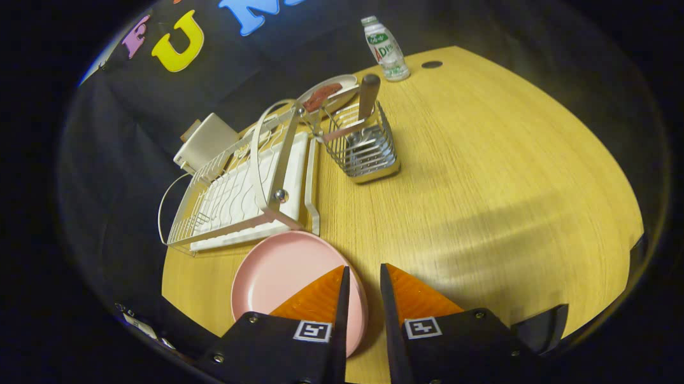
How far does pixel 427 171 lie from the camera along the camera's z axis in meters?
0.219

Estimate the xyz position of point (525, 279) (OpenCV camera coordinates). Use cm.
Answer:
(14.4, 8.4, 10.3)

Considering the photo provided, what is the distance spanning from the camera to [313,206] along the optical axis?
0.260m

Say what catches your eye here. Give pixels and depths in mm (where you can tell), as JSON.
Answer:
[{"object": "pink plate", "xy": [281, 283], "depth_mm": 224}, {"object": "white box", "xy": [204, 143], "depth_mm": 517}, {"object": "white dish rack", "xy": [249, 191], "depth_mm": 393}, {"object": "wooden table", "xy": [491, 191], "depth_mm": 166}, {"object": "wire basket", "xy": [363, 149]}, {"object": "wooden handle", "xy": [368, 95]}]

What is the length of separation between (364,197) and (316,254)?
93mm

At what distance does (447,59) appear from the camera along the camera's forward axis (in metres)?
0.366

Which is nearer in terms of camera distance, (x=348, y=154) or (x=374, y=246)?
(x=374, y=246)

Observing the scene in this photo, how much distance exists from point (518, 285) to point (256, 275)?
0.298 m

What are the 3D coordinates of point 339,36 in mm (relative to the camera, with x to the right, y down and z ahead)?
(-25, -520, 444)

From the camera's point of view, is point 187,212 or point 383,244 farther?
point 187,212

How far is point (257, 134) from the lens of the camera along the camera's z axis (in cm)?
20.6

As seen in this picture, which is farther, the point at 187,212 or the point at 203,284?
the point at 187,212

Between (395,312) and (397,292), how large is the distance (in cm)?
2.1

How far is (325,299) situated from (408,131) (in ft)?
0.858

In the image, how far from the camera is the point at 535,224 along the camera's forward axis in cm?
12.2

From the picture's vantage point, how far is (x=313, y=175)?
0.296 m

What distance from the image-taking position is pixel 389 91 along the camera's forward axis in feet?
1.232

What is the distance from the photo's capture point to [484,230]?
149 mm
